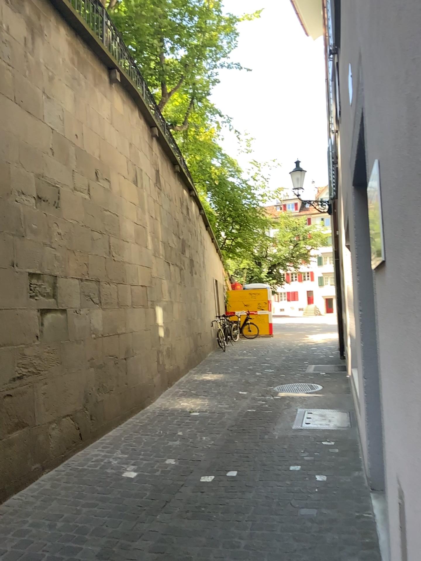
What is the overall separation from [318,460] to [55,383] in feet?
7.65

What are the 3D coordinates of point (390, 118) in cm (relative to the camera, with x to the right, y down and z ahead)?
(39, -35, 103)

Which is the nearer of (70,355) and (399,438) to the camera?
(399,438)

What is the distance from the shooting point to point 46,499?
333 centimetres

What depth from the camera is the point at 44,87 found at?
4539 mm

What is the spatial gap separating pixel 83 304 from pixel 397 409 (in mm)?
4043

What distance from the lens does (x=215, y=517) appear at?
9.71 ft

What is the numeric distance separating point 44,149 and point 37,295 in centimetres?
139

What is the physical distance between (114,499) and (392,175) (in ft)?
10.2

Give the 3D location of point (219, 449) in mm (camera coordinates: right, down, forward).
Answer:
(72, 1554, 4270)

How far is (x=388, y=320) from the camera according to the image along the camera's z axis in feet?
3.77

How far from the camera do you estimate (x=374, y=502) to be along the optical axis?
2.94 metres

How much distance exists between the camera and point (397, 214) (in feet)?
3.10

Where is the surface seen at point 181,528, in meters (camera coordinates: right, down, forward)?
(-0.18, 1.52, 2.85)

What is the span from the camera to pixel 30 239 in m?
3.93

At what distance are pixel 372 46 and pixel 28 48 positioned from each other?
3.93m

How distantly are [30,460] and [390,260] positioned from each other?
137 inches

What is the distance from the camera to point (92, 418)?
4707mm

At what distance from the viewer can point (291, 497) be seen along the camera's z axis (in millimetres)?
3164
